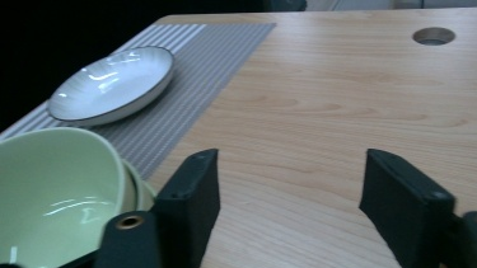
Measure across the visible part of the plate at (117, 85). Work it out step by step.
Physical span ~ 17.4 cm
Opposite edges: (52, 115), (173, 60)
Span in pixels = sqrt((173 - 52)**2 + (115 - 60)**2) = 133 px
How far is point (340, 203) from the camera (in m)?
0.23
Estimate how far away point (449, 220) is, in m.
0.07
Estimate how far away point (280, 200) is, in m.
0.24
